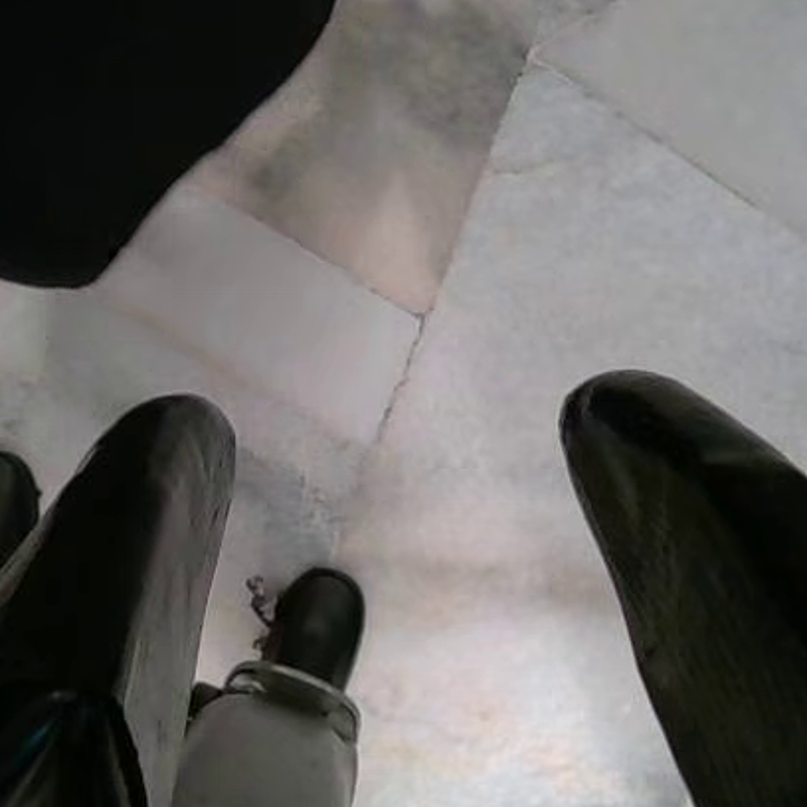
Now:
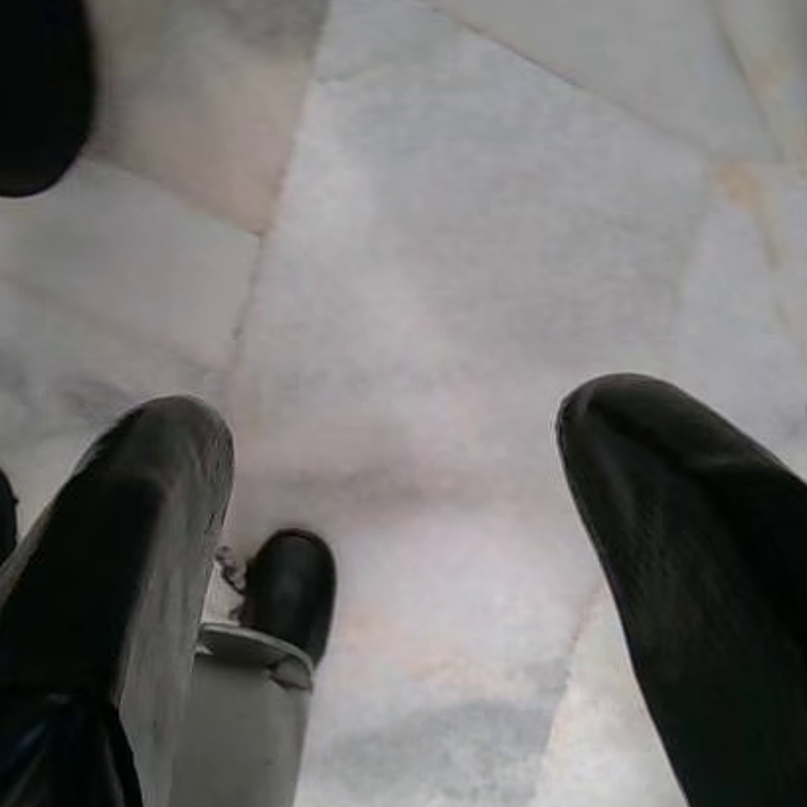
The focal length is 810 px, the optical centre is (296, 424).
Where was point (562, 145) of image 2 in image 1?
[732, 261]
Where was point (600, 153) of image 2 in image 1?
[768, 273]
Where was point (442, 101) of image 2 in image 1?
[616, 205]
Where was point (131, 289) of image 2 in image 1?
[283, 357]
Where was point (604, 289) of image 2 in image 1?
[759, 408]
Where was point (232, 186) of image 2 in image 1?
[396, 265]
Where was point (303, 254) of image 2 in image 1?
[462, 340]
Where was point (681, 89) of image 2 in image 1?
out of view
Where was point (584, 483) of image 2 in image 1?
on the gripper
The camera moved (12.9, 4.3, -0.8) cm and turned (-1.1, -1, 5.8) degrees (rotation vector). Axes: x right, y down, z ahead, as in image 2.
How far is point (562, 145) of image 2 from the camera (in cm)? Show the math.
Match in image 1: (732, 261)
Lens distortion: small
Corrected for the turn = (732, 261) rotated by (1.1, 1, -5.8) degrees = (733, 199)
Disparity in x = 733 - 562 = 171 px
Pixels from centre = 733 - 296 = 437 px
Depth = (focal length * move right - pixels from centre * move ahead) / disparity = (810 * 12.9 - 437 * (-0.8)) / 171 = (10449 - (-349.6)) / 171 = 10798.6 / 171 = 63.1 cm
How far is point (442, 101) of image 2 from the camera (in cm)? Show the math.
Match in image 1: (616, 205)
Lens distortion: small
Corrected for the turn = (616, 205) rotated by (1.1, 1, -5.8) degrees = (609, 154)
Disparity in x = 609 - 442 = 167 px
Pixels from centre = 609 - 296 = 313 px
Depth = (focal length * move right - pixels from centre * move ahead) / disparity = (810 * 12.9 - 313 * (-0.8)) / 167 = (10449 - (-250.4)) / 167 = 10699.4 / 167 = 64.1 cm
